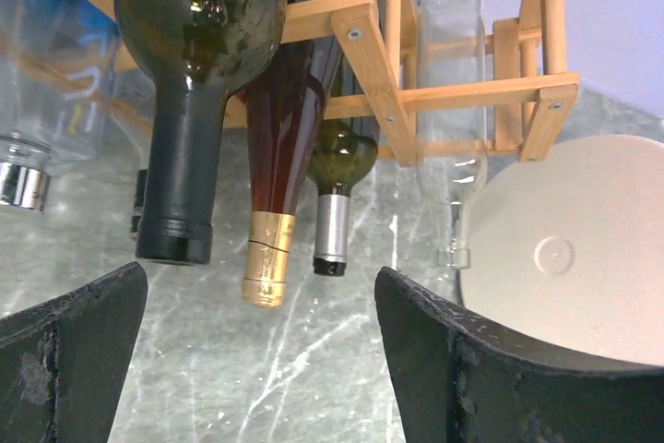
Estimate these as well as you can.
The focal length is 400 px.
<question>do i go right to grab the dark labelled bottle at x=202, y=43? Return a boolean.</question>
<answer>false</answer>
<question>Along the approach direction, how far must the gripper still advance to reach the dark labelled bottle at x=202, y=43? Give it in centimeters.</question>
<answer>7.3</answer>
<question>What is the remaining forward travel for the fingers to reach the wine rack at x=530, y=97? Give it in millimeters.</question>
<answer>151</answer>
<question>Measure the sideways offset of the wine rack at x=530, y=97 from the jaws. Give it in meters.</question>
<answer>right by 0.173</answer>
